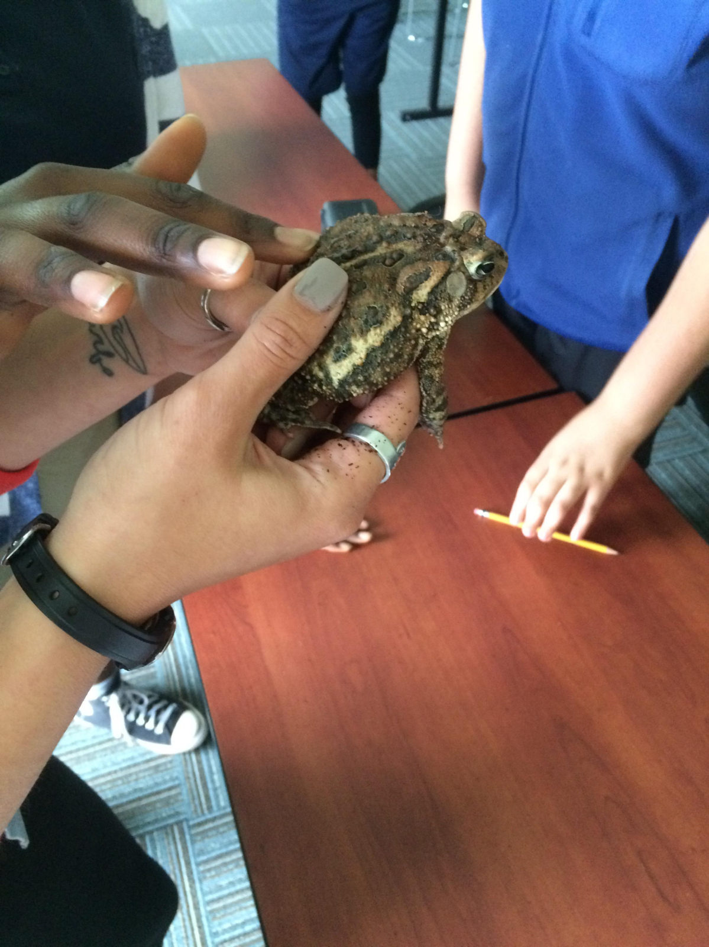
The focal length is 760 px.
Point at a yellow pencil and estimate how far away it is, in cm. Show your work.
Location: (554, 535)
Opposite edges: (473, 511), (619, 554)
Span in pixels = √((619 − 473)² + (554 − 511)²) = 152 px
Actual span ≈ 17.9 cm
Distance from the camera = focal length × actual span ÷ span in pixels = 760 × 17.9 ÷ 152 = 89.5 cm
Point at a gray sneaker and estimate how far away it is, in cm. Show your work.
Location: (143, 717)
Opposite edges: (84, 700), (206, 736)
Span in pixels = √((206 − 84)² + (736 − 700)²) = 127 px
Actual span ≈ 20.2 cm
Distance from the camera = focal length × actual span ÷ span in pixels = 760 × 20.2 ÷ 127 = 120.9 cm
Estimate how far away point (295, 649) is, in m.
0.82
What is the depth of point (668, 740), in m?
0.75
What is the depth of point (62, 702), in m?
0.64
